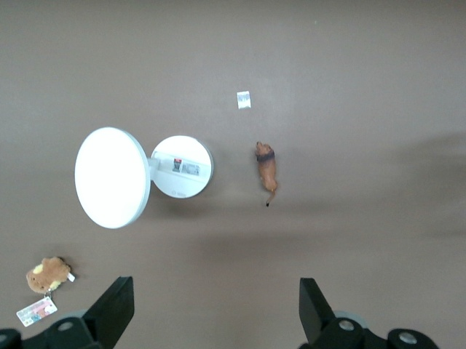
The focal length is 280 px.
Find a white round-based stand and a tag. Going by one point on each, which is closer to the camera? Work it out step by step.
White round-based stand: at (113, 170), depth ~ 32.4 cm
Tag: at (42, 308), depth ~ 60.2 cm
Comparison: 32.4 < 60.2
Answer: white round-based stand
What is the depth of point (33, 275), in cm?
56.1
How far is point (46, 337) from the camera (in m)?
0.099
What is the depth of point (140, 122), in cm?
55.3
